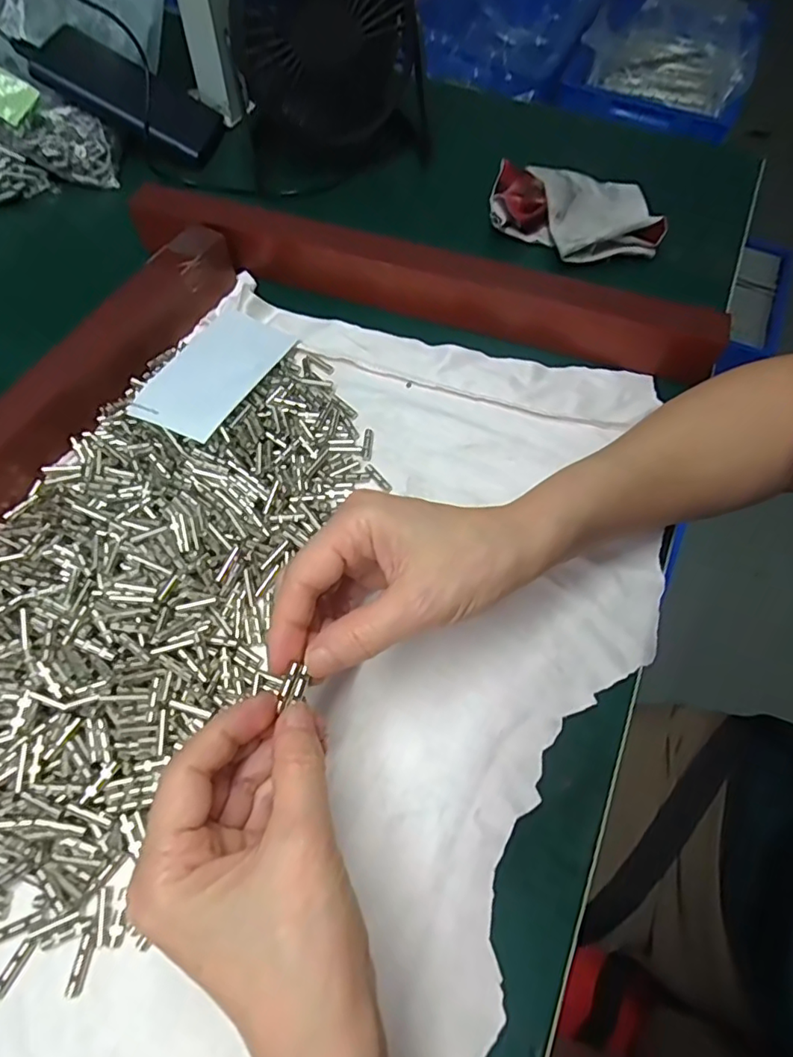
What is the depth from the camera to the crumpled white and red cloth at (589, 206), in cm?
42.7
